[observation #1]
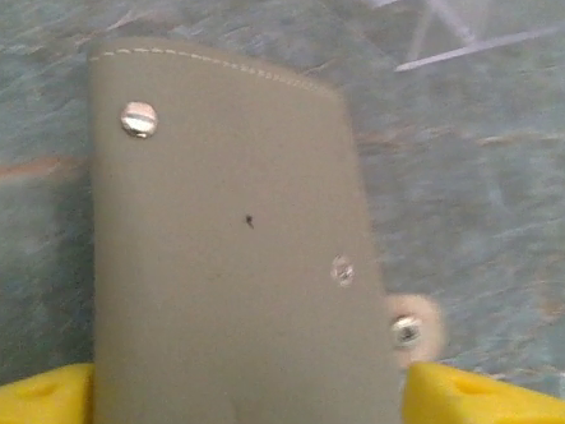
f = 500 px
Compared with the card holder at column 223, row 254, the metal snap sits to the left in the photo.
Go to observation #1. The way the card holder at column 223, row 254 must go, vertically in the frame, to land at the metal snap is up.
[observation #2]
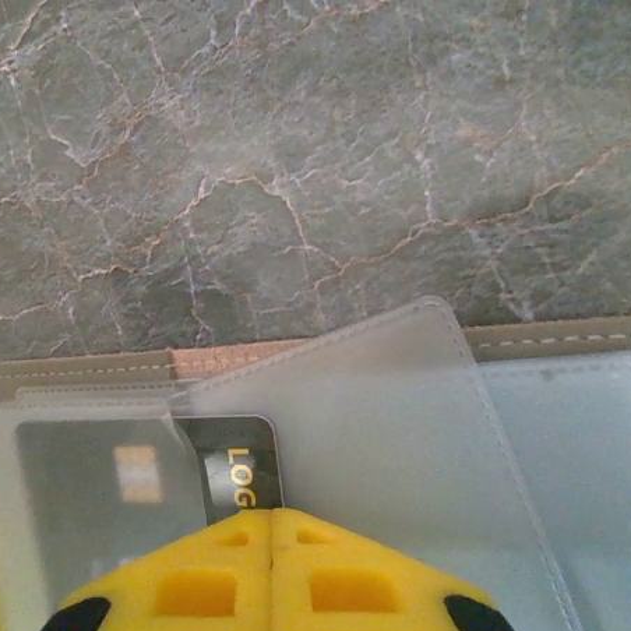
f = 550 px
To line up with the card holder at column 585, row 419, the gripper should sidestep right.
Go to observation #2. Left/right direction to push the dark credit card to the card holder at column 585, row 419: right.
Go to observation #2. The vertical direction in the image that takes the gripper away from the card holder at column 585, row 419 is down.
